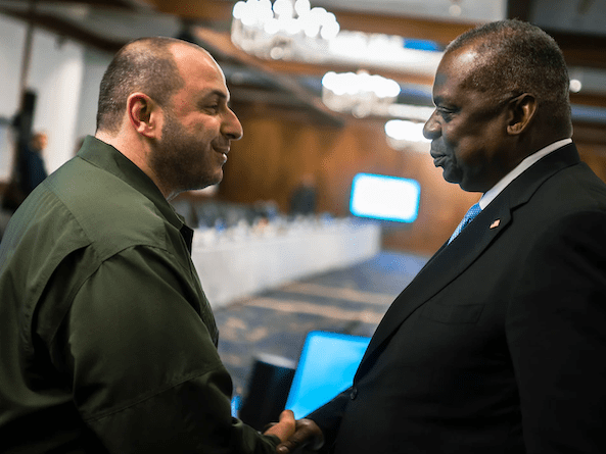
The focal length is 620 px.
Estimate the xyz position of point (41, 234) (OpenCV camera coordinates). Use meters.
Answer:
(-0.44, 0.01, 1.05)

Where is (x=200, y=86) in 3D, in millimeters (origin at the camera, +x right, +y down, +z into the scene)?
(-203, -281, 1230)

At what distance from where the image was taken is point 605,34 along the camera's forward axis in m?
7.21

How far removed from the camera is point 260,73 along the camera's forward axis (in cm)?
1102

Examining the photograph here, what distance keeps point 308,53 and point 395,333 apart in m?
7.34

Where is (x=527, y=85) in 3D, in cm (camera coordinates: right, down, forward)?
(38, -24, 102)

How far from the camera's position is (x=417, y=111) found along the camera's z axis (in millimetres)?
14976

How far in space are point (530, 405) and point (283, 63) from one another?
1145 cm

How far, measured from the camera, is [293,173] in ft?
60.1

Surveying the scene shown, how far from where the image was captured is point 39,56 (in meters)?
10.7

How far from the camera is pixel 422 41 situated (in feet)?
24.7

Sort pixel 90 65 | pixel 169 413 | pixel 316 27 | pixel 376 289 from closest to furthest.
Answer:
pixel 169 413
pixel 316 27
pixel 376 289
pixel 90 65

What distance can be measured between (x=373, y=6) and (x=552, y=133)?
6841mm

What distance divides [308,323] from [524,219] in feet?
18.5

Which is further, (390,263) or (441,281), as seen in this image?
(390,263)

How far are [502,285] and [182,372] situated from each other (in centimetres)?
52

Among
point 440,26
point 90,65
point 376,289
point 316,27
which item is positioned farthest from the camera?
point 90,65

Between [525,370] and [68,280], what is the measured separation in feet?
2.34

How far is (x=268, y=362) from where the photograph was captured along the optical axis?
7.08 feet

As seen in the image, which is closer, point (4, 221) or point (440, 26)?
point (4, 221)

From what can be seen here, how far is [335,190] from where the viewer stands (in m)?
18.2

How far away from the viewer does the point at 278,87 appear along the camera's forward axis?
1271cm

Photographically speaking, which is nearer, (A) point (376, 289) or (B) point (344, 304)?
(B) point (344, 304)
